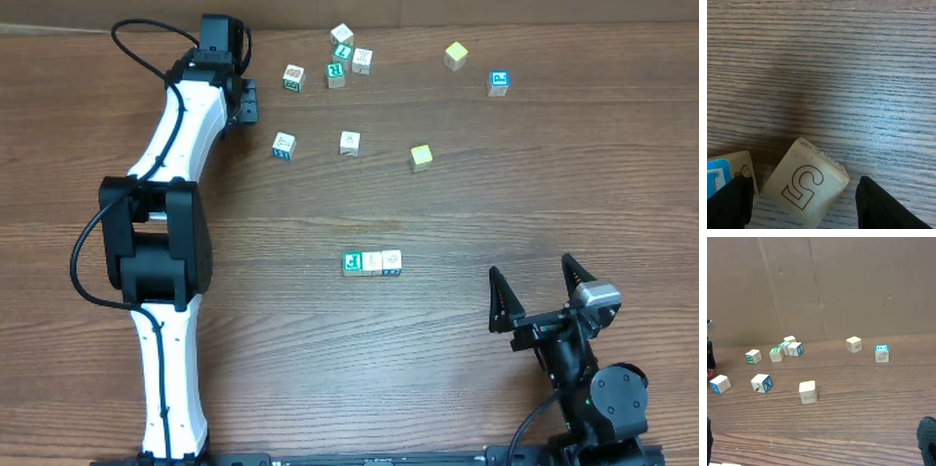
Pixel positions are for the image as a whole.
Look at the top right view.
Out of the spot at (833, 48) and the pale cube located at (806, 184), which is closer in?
The pale cube located at (806, 184).

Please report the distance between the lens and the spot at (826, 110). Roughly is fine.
About 5 in.

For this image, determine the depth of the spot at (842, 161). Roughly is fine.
About 5 in.

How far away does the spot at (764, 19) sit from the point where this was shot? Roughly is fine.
About 5 in.

